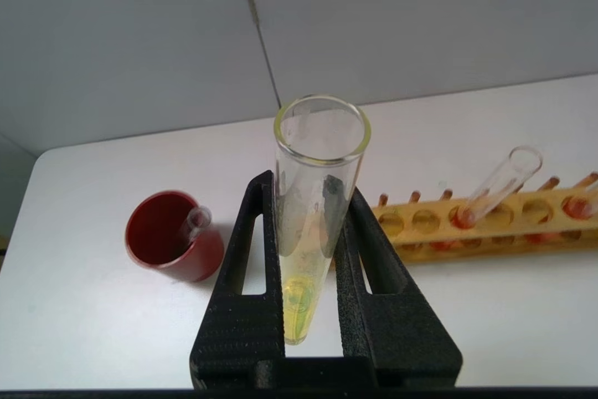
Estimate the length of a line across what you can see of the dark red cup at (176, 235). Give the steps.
Actual size ≈ 7.9 cm
Opposite edges: (163, 272), (190, 197)
Apparent size = √((190 − 163)² + (272 − 197)²) = 80 px
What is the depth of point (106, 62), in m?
0.401
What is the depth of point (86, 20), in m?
0.350
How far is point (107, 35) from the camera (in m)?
0.368
